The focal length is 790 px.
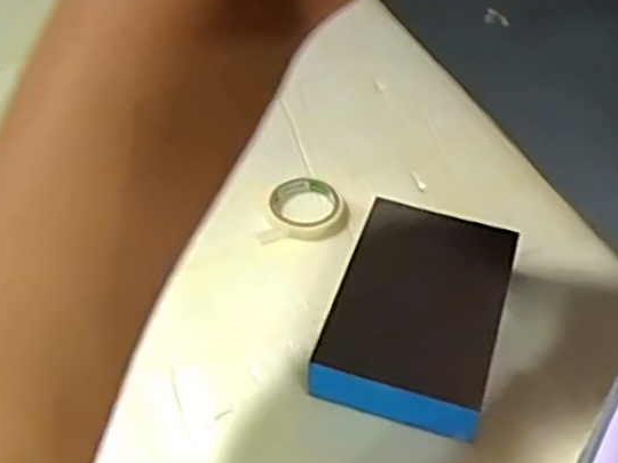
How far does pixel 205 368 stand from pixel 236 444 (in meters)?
0.035

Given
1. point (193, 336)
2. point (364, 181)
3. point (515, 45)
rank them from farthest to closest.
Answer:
point (515, 45), point (364, 181), point (193, 336)

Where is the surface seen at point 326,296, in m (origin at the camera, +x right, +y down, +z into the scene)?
(0.008, 0.030, 0.365)

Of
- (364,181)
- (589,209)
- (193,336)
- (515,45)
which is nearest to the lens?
(193,336)

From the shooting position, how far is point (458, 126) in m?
0.446

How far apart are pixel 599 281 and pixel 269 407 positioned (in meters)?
0.163

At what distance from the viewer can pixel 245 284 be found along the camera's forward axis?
1.212 feet

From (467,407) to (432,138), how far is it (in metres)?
0.187

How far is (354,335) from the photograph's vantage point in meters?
0.324

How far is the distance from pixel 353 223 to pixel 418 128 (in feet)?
0.279

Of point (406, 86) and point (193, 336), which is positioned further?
point (406, 86)

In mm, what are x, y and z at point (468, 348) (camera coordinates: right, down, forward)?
(64, 47, 316)

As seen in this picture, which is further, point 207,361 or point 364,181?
point 364,181

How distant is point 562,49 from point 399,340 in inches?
57.40

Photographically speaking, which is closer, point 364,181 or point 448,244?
point 448,244

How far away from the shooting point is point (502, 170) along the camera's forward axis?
41.9cm

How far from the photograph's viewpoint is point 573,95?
1.687 metres

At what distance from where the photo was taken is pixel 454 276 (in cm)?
34.5

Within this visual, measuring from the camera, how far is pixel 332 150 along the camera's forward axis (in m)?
0.426

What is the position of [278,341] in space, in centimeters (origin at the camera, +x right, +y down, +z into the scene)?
(-1.3, 4.8, 34.7)

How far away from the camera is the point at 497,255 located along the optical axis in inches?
13.82

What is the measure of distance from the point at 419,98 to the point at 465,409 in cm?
22.6

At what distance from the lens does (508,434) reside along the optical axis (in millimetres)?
316
